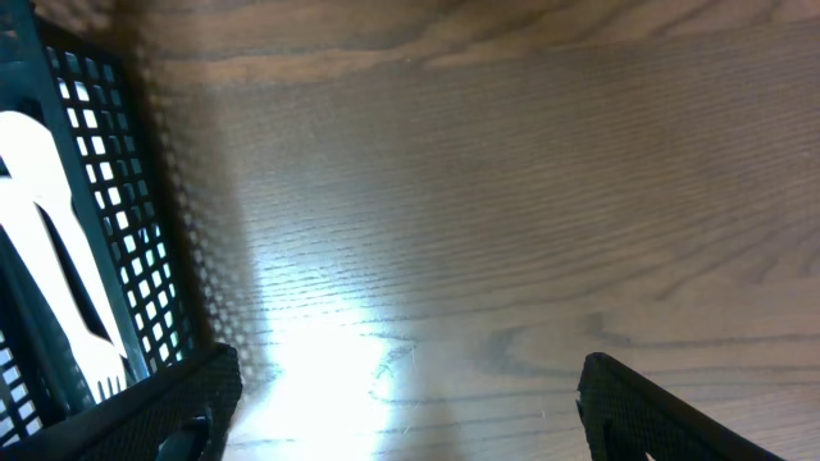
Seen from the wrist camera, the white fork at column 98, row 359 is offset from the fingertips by 7.7 in left.
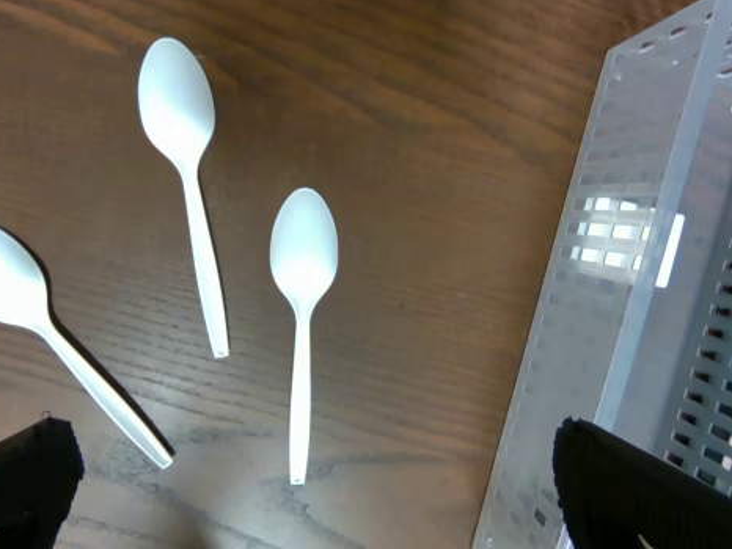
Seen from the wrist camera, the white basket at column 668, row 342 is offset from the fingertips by 8.8 in right.
